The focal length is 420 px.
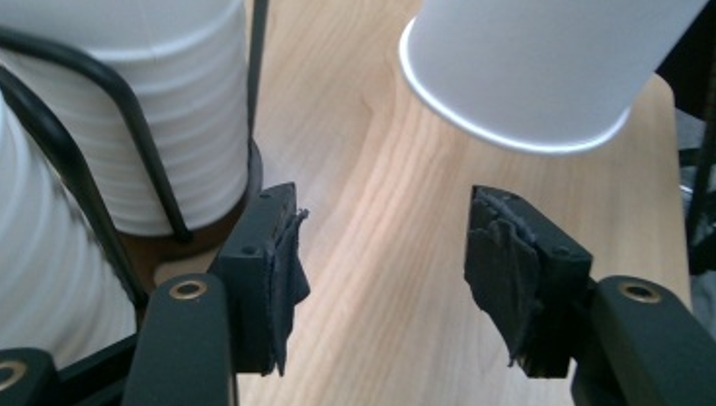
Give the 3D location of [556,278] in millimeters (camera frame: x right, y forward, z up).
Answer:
(35, 76, -13)

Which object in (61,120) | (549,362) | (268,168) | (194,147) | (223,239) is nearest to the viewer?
(549,362)

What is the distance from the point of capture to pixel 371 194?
272 millimetres

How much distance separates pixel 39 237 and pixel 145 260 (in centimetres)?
10.6

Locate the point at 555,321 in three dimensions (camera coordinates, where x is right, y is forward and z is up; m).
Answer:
(0.037, 0.080, -0.022)

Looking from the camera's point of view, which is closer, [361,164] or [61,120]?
[61,120]

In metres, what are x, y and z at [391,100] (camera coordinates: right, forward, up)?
(0.024, 0.321, 0.077)

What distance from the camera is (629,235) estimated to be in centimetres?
30.6

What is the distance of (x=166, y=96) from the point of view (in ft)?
0.458

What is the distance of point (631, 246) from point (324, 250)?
0.711 feet

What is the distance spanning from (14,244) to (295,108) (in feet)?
0.716

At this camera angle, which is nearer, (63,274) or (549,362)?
(549,362)

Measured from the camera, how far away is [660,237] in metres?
0.311

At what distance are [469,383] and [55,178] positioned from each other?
206 mm

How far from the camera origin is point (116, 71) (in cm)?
12.2

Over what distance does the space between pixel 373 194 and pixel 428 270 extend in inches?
2.32

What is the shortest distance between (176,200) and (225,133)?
3.8 cm

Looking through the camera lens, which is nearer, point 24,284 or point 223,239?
point 24,284

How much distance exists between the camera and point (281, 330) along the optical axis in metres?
0.085

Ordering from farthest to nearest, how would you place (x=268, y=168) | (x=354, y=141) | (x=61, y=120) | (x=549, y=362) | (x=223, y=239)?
(x=354, y=141)
(x=268, y=168)
(x=223, y=239)
(x=61, y=120)
(x=549, y=362)

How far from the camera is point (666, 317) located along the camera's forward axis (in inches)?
2.58

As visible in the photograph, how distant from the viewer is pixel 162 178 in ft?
0.547

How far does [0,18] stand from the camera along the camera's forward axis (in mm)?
111
